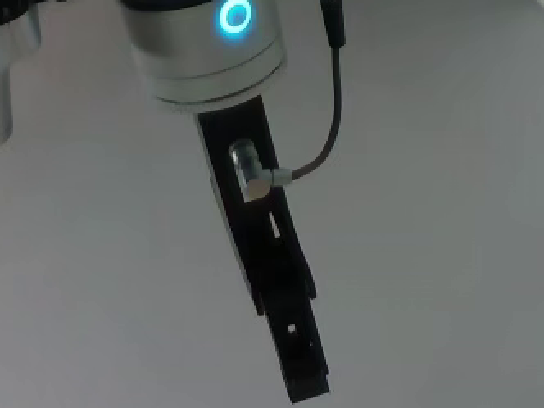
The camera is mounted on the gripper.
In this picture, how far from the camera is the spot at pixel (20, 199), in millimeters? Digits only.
862
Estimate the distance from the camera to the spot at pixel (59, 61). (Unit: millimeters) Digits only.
960
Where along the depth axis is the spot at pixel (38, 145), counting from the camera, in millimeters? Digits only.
896
